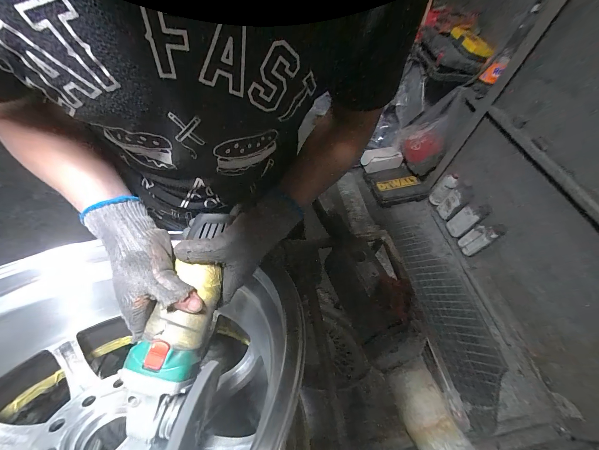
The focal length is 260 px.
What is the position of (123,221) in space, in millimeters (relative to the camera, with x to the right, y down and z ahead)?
(-204, -4, 303)

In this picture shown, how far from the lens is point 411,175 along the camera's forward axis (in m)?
1.427

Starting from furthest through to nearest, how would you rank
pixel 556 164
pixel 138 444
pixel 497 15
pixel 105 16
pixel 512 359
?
pixel 512 359, pixel 497 15, pixel 556 164, pixel 138 444, pixel 105 16

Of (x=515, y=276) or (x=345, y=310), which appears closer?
(x=345, y=310)

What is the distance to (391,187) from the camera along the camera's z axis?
1.461 meters

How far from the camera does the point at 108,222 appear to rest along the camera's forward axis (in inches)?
11.77

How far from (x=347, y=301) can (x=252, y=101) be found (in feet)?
1.127

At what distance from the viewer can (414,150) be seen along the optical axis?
4.422 ft

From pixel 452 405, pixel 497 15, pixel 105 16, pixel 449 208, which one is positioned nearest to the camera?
pixel 105 16

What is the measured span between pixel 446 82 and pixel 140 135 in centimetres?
134.2

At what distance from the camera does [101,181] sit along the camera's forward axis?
327mm

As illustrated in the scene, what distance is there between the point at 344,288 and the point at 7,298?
51.3cm

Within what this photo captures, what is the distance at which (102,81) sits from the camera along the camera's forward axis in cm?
20.3

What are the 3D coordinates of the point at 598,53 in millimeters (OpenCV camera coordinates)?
(804, -462, 704)

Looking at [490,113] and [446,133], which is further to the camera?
[446,133]

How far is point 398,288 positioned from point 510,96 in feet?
3.466

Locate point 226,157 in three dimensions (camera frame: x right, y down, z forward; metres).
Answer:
(-0.081, -0.074, 0.290)

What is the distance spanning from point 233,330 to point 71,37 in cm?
48.3

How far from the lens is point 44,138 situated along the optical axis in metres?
0.305

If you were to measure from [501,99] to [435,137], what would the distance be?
29.8cm

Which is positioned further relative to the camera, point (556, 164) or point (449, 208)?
point (449, 208)

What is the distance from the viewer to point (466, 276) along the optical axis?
49.38 inches

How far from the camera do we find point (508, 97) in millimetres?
1001
